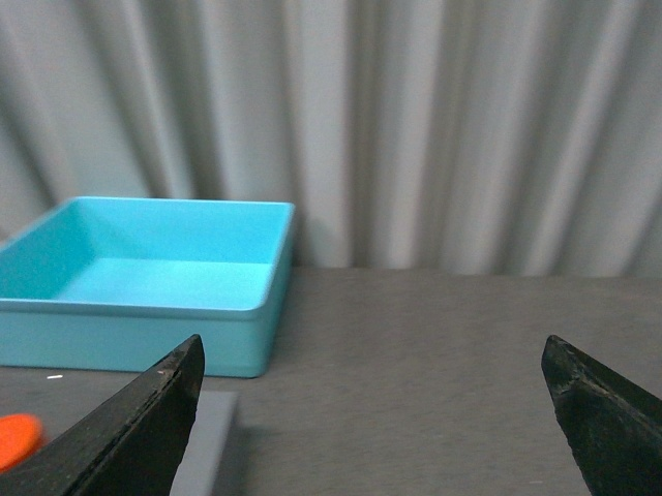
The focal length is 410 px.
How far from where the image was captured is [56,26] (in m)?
0.462

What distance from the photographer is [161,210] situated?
586mm

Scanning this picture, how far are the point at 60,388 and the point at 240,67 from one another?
40.7 centimetres

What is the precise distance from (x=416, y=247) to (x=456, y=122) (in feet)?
0.607

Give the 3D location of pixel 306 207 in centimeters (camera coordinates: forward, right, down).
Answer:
(60.2, -3.7, -6.7)

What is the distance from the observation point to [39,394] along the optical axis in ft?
1.348

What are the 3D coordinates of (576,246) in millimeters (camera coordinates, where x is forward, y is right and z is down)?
(646, 387, -10)

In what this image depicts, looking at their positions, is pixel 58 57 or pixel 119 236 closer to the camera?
pixel 58 57

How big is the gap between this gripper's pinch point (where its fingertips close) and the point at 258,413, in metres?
0.332

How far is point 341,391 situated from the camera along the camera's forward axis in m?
0.419

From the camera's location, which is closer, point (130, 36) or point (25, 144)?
point (130, 36)

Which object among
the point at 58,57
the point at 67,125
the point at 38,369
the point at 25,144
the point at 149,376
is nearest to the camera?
the point at 149,376

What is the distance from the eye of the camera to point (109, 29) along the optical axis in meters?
0.490

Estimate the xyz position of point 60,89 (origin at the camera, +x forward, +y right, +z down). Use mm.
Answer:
(498, -331, -200)

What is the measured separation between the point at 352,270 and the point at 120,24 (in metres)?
0.430

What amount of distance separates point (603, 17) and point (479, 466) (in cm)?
50.6

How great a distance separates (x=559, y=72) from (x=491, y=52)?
0.312 feet

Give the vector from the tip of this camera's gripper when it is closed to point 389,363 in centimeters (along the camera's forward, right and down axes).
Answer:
(35.3, 5.6, 9.9)

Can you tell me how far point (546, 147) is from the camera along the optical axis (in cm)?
56.9

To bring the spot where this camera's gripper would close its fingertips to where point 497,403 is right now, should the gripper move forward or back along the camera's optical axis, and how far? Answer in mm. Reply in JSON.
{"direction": "forward", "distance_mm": 308}

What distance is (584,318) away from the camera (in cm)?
52.5

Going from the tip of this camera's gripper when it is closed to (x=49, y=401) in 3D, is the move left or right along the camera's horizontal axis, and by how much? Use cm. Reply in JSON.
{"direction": "left", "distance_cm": 28.8}

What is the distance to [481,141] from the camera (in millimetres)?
556

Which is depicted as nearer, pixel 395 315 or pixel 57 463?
pixel 57 463

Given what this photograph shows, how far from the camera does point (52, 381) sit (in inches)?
16.69

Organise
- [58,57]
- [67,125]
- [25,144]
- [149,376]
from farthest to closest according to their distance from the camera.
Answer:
[25,144] > [67,125] > [58,57] > [149,376]
